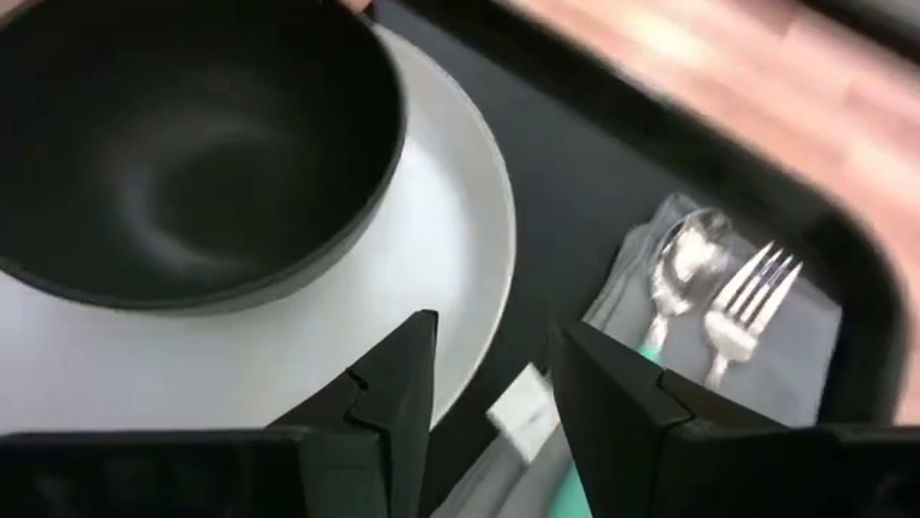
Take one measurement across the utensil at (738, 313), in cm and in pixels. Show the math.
Real size ≈ 3.0 cm
Endpoints: (713, 299), (764, 328)
Apparent size = sqrt((764 - 713)^2 + (328 - 299)^2) = 59 px
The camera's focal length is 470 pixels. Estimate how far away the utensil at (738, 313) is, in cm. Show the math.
Distance from the camera = focal length * real size / apparent size = 470 * 3.0 / 59 = 23.9 cm
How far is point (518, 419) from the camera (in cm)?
19.1
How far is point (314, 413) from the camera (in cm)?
6.3
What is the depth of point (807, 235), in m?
0.275
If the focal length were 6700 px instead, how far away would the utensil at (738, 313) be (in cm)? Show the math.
Distance from the camera = focal length * real size / apparent size = 6700 * 3.0 / 59 = 340.7 cm
